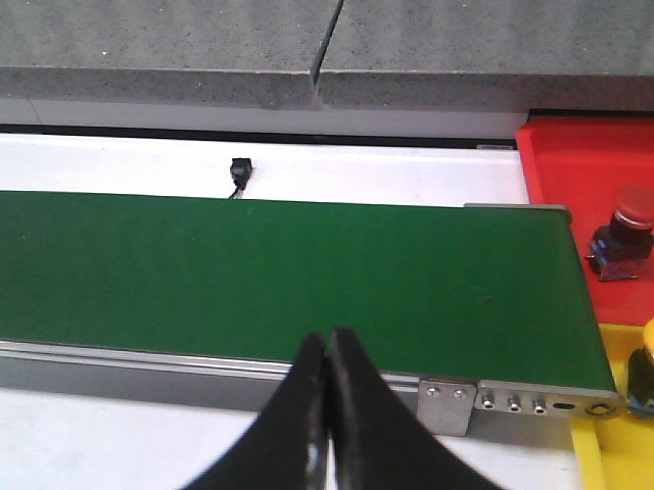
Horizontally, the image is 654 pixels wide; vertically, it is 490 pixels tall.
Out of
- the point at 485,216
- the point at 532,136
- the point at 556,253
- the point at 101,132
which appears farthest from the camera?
the point at 101,132

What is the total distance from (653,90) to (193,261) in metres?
0.443

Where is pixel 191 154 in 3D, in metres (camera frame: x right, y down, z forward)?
(-0.156, -0.092, 0.593)

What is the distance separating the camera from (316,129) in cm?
58.3

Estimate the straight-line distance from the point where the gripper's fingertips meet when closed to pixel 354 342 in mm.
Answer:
17

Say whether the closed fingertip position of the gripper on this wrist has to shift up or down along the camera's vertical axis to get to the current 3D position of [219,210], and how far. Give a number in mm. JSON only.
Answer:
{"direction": "up", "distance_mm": 50}

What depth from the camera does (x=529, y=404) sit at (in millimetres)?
292

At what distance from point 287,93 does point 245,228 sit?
0.199 metres

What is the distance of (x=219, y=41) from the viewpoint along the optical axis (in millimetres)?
578

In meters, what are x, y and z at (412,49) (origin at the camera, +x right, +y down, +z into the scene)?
(0.093, -0.193, 0.532)

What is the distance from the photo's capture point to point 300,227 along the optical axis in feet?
1.295

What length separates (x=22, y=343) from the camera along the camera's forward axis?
0.338 m

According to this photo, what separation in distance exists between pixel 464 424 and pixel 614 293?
18.3 cm

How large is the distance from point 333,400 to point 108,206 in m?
0.391

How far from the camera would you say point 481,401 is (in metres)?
0.297

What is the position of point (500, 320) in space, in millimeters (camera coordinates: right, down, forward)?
(112, 55, 323)

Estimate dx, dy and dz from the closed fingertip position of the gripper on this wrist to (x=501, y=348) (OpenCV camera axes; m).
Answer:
(0.105, 0.038, 0.192)

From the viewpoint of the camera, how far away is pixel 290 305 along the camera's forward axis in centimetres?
34.3

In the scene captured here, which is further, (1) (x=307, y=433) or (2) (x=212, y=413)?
(2) (x=212, y=413)

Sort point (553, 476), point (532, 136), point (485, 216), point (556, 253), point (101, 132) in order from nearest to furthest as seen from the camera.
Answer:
point (553, 476) < point (556, 253) < point (485, 216) < point (532, 136) < point (101, 132)

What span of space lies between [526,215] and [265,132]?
1.080 ft

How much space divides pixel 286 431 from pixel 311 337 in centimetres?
3.6

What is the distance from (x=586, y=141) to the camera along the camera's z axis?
1.727 ft

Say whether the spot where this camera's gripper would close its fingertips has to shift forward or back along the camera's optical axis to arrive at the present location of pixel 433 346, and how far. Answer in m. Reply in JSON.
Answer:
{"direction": "forward", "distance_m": 0.197}

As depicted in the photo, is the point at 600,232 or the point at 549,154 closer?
the point at 600,232

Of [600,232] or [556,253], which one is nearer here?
[556,253]

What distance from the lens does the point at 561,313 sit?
323mm
